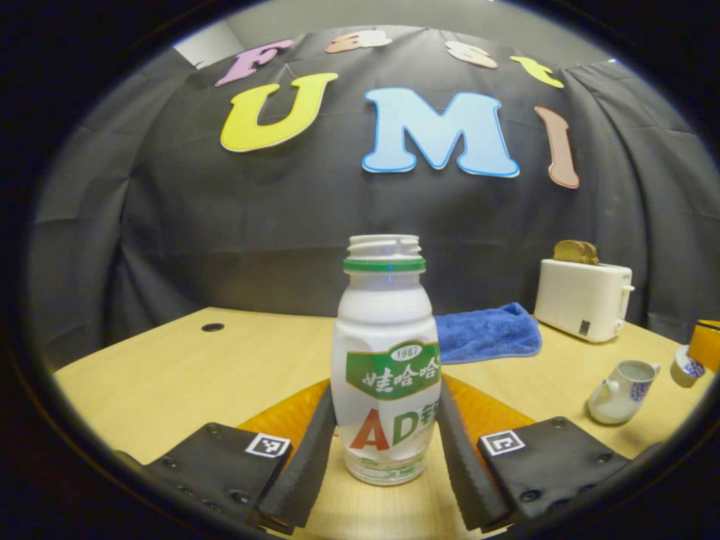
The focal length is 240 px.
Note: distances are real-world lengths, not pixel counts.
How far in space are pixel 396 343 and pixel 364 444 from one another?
7.3cm

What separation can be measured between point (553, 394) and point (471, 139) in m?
0.613

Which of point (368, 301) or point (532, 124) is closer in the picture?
point (368, 301)

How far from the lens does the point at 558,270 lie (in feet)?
1.337

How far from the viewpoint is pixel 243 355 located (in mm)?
379

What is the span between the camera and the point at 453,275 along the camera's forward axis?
537 mm

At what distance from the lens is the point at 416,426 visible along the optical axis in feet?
0.310

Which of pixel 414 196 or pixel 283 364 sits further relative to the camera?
pixel 414 196

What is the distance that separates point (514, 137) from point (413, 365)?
68.5cm

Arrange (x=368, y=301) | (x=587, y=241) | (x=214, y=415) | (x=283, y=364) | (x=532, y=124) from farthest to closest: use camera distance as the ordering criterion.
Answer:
(x=587, y=241)
(x=532, y=124)
(x=283, y=364)
(x=214, y=415)
(x=368, y=301)

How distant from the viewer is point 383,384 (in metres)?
0.089

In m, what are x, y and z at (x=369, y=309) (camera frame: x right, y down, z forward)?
(0.004, 0.018, 0.095)

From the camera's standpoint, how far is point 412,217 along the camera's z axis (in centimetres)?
51.7

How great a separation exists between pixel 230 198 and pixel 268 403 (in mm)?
542

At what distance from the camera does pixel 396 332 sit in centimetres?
9.2

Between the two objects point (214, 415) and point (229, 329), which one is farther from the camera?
point (229, 329)

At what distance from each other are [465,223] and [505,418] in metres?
0.509

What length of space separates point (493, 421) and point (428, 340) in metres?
0.055

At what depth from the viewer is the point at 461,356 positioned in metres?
0.345

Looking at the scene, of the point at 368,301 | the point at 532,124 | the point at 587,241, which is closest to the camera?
the point at 368,301

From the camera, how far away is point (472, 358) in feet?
1.119

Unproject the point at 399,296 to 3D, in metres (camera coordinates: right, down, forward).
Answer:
(0.016, 0.012, 0.097)

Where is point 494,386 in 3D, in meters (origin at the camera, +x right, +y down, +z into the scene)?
(0.172, 0.175, 0.246)
